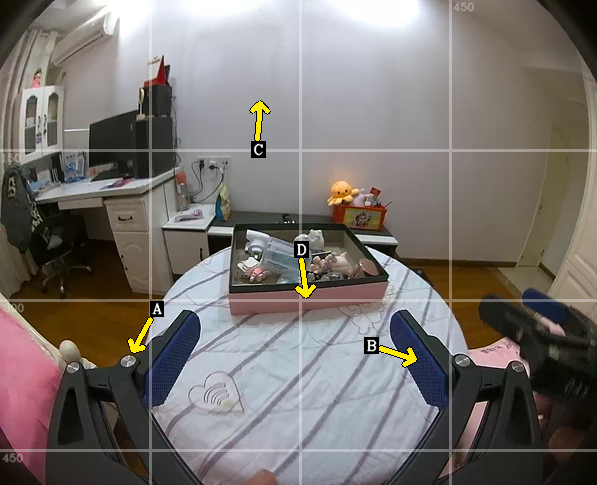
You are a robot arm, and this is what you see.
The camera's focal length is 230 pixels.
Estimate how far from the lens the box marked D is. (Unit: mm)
368

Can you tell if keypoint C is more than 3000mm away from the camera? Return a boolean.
False

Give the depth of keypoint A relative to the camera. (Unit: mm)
922

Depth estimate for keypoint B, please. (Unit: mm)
79

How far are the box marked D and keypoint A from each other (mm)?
1145

